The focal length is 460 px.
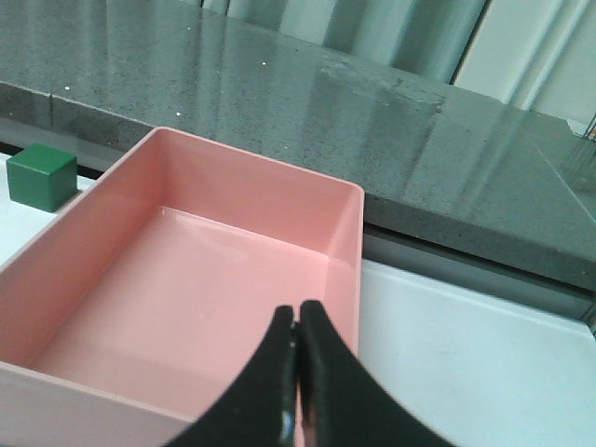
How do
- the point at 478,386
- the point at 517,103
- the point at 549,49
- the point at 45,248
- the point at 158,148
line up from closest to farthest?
the point at 45,248, the point at 478,386, the point at 158,148, the point at 549,49, the point at 517,103

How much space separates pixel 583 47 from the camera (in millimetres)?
1005

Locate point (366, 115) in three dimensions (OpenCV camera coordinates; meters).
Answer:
(0.116, -0.157, 0.745)

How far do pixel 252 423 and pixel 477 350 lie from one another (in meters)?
0.489

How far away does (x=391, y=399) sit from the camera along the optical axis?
0.235 feet

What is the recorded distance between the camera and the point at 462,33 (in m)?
1.047

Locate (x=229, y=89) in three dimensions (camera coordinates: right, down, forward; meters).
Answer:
(-0.097, -0.182, 0.680)

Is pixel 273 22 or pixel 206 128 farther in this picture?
pixel 273 22

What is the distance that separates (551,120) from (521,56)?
15.9 centimetres

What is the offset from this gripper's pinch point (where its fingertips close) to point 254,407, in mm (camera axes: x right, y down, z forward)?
(-9, -2, -46)

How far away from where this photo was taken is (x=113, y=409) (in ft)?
0.811

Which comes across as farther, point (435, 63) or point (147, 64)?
point (435, 63)

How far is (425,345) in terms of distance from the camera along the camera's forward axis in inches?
18.94

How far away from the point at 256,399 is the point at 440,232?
19.55 inches

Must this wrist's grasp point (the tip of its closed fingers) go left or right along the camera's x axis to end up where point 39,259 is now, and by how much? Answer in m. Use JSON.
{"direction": "left", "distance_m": 0.185}

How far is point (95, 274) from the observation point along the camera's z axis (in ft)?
1.395

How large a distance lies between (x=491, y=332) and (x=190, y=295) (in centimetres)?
34.0

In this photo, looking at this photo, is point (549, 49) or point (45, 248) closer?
point (45, 248)

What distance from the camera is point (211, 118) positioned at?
1.897ft

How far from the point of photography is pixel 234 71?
2.475 feet

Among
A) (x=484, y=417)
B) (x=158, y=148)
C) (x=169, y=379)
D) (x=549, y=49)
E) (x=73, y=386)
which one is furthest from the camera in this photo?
(x=549, y=49)

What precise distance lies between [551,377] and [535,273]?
4.71 inches

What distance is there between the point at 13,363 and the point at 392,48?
38.61 inches

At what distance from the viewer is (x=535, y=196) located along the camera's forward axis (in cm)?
64.1

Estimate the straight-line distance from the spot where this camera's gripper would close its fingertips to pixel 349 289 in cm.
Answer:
27.6

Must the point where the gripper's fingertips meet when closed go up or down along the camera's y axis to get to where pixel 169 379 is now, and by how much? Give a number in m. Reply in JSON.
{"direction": "down", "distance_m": 0.101}

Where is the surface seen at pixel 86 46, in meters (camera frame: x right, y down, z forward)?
(-0.301, -0.240, 0.668)
